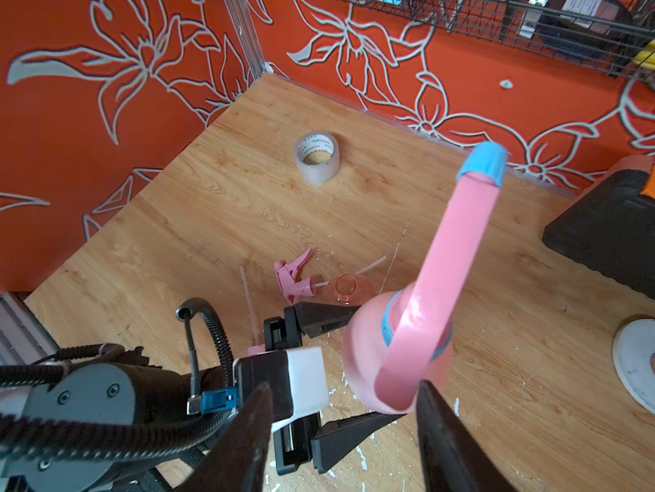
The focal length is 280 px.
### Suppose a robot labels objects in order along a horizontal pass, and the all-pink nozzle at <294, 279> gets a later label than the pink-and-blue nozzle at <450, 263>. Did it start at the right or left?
right

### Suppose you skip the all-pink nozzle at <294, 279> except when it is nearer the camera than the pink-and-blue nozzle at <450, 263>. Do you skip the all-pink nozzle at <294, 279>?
yes

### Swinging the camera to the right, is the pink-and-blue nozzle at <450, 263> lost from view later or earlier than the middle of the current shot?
later

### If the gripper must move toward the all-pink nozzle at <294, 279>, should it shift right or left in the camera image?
left

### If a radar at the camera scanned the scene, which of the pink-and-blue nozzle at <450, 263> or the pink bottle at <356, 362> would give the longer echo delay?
the pink bottle

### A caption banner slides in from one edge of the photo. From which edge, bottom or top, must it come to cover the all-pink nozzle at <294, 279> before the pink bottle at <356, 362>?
top

